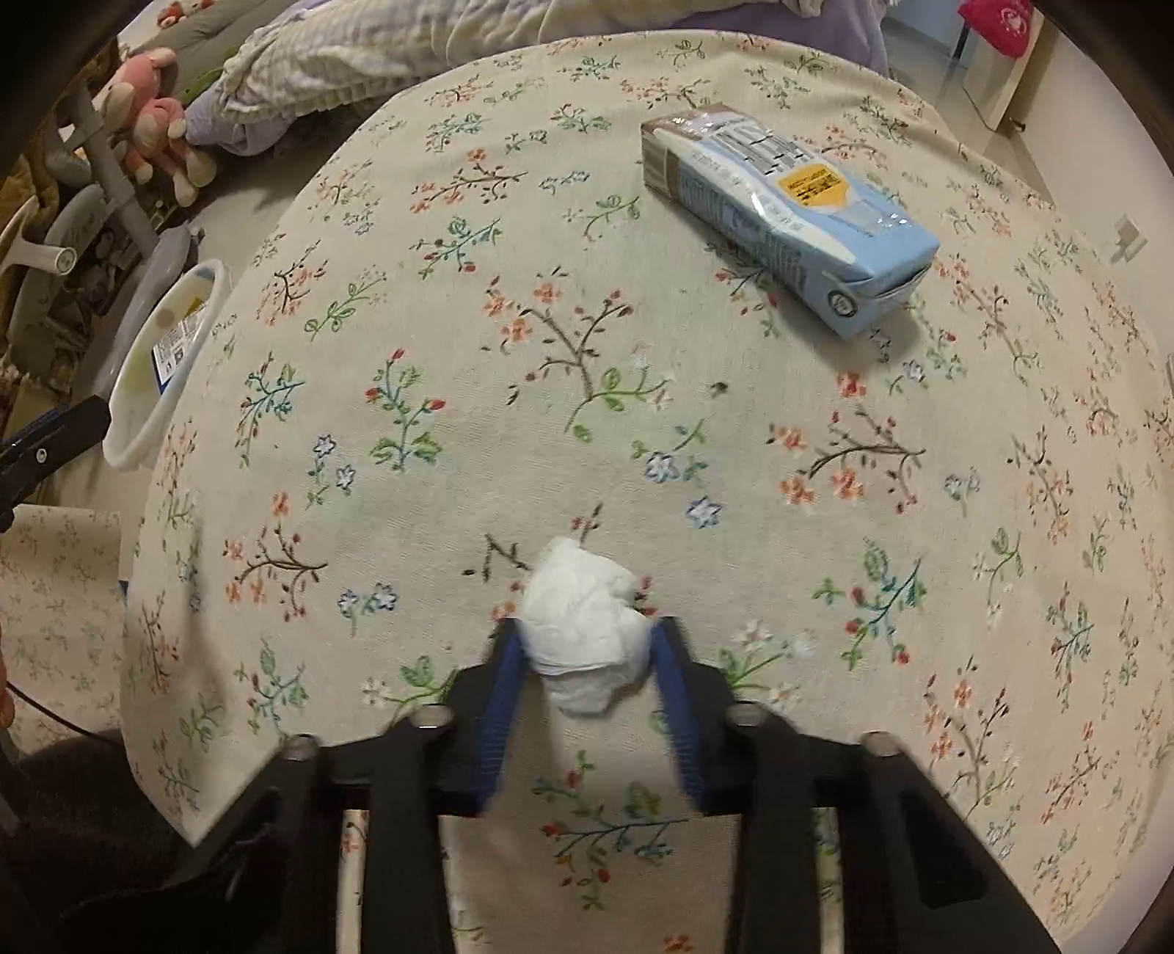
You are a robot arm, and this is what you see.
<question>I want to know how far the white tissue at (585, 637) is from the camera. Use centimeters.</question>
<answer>11 cm</answer>
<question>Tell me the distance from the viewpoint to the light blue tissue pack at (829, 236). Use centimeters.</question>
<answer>11 cm</answer>
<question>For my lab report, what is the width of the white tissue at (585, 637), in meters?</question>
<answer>0.03 m</answer>
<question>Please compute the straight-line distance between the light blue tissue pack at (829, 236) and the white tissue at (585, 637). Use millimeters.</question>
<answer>139 mm</answer>
